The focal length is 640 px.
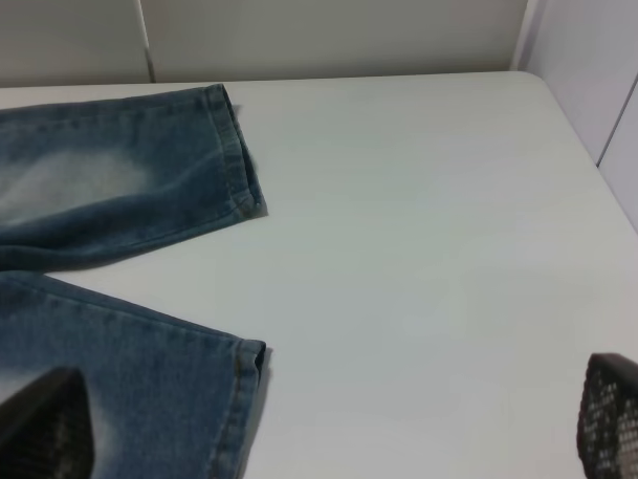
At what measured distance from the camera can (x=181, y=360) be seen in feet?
1.46

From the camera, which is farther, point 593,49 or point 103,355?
point 593,49

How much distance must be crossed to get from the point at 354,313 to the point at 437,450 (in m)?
0.12

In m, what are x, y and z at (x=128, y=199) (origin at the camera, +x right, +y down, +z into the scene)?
(-0.158, -0.033, 0.530)

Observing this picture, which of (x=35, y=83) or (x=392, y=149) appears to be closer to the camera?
(x=392, y=149)

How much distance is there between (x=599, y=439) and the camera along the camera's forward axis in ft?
0.34

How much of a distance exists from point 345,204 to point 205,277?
0.14 m

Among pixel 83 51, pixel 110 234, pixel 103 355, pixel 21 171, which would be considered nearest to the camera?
pixel 103 355

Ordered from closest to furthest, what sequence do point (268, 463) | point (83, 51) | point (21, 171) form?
point (268, 463), point (21, 171), point (83, 51)

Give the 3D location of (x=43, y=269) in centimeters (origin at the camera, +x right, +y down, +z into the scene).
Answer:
(-21.2, 2.3, 49.4)

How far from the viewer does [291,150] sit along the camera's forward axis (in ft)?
1.99

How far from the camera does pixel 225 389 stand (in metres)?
0.43

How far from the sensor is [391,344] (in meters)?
0.46

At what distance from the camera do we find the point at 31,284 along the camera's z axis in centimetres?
47.6

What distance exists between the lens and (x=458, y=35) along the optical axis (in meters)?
0.70

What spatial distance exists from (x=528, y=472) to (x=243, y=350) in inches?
7.84

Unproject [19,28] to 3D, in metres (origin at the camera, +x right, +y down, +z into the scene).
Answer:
(-0.297, -0.209, 0.640)

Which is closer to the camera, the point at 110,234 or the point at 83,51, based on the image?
the point at 110,234

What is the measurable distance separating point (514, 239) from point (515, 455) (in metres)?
0.19

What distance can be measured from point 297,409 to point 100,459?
0.410ft

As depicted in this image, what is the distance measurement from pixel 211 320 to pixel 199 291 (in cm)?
2.9

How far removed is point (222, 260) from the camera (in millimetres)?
508

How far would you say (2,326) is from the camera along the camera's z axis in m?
0.46
